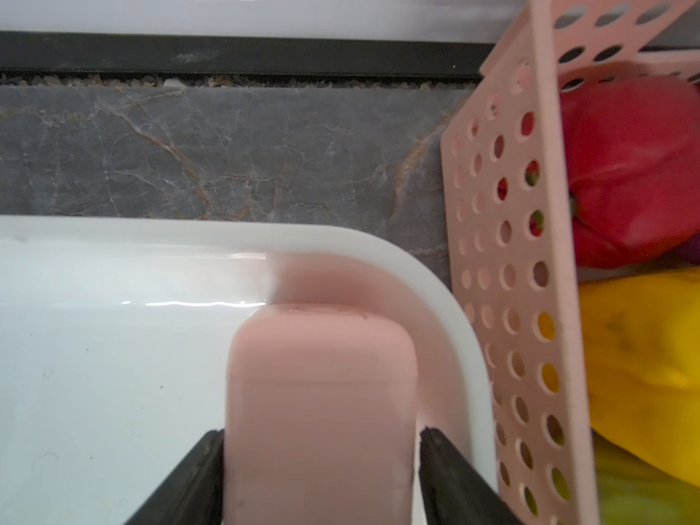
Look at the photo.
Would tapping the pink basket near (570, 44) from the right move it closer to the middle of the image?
Yes

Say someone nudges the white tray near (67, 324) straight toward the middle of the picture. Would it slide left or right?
Right

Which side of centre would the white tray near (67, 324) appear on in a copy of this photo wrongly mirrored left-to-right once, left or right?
Right

